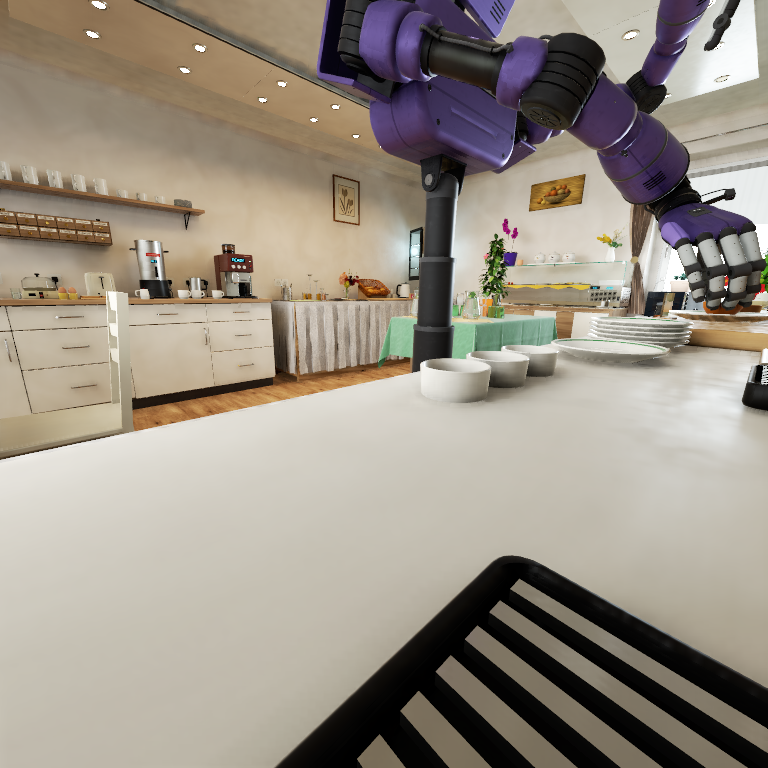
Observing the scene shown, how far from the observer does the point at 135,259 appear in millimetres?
3141

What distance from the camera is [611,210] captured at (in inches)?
151.69

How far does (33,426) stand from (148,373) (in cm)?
165.7

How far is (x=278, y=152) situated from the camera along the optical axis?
12.483 feet

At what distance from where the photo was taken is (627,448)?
0.206 metres

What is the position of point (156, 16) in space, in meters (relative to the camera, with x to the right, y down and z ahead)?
(-1.259, -2.034, 1.974)

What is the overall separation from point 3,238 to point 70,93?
1.201m

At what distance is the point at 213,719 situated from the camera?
7.4cm

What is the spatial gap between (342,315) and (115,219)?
2.136 meters

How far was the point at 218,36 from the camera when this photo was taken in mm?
2147

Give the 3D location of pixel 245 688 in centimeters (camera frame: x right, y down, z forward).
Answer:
(-3.1, 6.8, 7.9)

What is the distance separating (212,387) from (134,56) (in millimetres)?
2377

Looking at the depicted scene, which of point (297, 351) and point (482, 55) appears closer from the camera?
point (482, 55)

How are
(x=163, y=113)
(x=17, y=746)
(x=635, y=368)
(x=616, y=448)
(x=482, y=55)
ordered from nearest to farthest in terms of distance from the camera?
(x=17, y=746) → (x=616, y=448) → (x=635, y=368) → (x=482, y=55) → (x=163, y=113)

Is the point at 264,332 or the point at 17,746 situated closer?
the point at 17,746

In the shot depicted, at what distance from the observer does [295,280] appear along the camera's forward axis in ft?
13.852

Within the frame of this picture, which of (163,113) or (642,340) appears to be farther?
(163,113)

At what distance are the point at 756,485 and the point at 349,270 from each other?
182.98 inches

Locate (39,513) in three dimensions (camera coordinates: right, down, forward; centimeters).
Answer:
(-13.5, 5.1, 14.0)

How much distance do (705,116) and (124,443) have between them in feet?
15.878

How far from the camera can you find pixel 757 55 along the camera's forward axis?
2.227 meters

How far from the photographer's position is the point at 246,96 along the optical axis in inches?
109.48

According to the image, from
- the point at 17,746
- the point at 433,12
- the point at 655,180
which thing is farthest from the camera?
the point at 433,12
